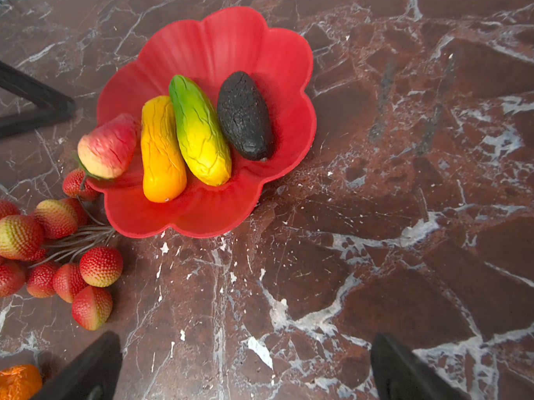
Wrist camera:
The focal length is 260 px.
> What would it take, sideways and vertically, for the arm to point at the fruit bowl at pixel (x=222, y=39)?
2.1cm left; 9.9cm up.
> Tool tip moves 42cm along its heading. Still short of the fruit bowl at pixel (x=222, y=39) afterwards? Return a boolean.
False
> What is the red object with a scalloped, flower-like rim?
A bowl.
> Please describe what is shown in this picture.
The picture shows a scalloped dish holding several pieces of what appears to be artificial produce on a brown marbled surface with pale veins, with a cluster of round, bumpy, reddish fruits beside it and dark gripper parts at the lower edge.
